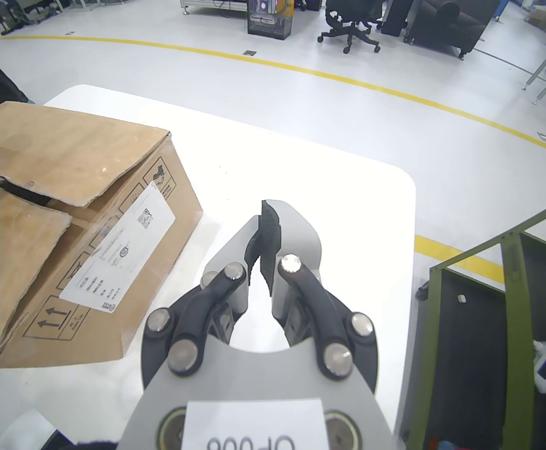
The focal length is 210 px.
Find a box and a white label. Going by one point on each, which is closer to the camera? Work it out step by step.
Box: pixel (101, 210), depth ≈ 16.7 cm
White label: pixel (108, 272), depth ≈ 19.2 cm
Depths: 16.7 < 19.2
Closer to the camera: box
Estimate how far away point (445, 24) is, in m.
1.98
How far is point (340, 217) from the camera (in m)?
0.36
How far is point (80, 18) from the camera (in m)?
2.81
